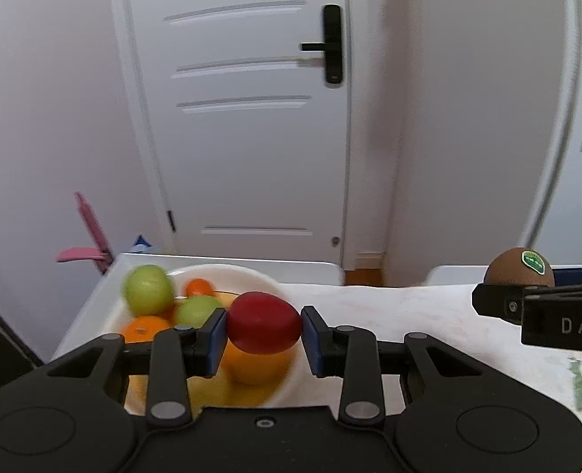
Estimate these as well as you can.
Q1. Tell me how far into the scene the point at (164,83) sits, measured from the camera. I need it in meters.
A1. 1.044 m

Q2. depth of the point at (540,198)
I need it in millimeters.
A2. 363 mm

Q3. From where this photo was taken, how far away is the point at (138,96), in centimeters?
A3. 106.0 cm

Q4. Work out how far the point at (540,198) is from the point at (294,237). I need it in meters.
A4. 1.108 m

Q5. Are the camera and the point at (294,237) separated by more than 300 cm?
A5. No

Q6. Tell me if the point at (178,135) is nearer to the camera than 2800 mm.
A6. Yes

